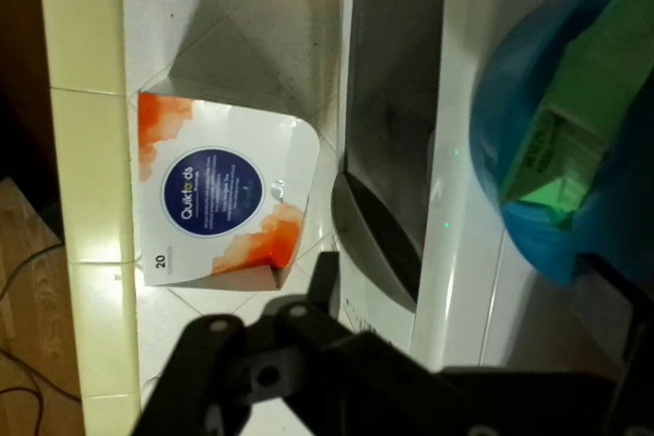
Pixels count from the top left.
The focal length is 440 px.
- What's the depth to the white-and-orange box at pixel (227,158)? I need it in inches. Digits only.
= 11.8
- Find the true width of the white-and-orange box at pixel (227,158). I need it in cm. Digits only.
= 10.9
